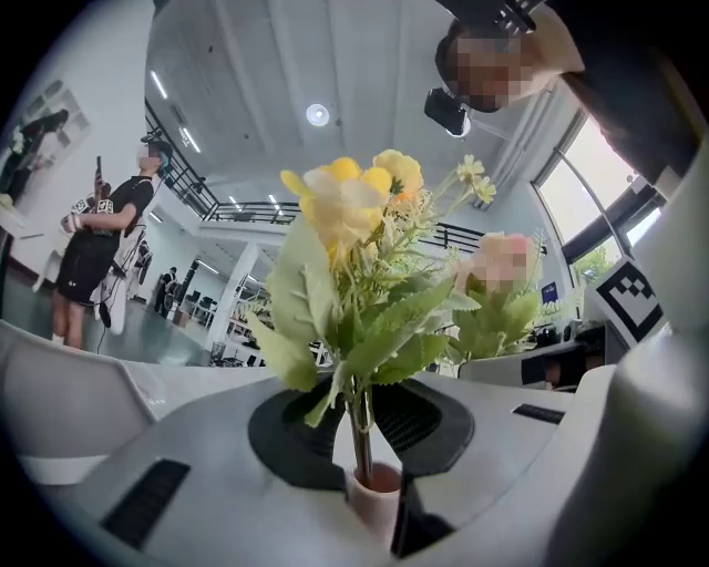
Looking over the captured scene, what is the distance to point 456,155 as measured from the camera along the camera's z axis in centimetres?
333.2

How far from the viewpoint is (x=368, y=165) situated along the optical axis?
4435mm

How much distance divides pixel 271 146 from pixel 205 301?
6052mm

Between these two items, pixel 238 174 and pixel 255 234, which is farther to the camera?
pixel 238 174

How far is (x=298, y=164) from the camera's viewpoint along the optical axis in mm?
4370

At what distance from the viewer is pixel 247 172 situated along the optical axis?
436.4cm

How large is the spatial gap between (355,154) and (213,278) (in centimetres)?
676.8

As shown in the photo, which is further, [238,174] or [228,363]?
[238,174]

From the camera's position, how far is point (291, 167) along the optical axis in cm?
440.8

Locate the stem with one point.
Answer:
(358, 428)

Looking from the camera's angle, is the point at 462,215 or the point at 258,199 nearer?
the point at 462,215

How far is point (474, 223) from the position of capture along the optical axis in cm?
325.0

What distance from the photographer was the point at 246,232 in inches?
122.57

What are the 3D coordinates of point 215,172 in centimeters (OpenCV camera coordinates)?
(-498.7, -390.8, 424.4)

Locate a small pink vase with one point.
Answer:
(376, 504)

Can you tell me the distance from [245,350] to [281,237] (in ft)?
7.092

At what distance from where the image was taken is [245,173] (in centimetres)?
437.4

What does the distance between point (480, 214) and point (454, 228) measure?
1.158 m

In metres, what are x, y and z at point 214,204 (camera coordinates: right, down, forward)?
(-4.004, -2.201, 3.643)
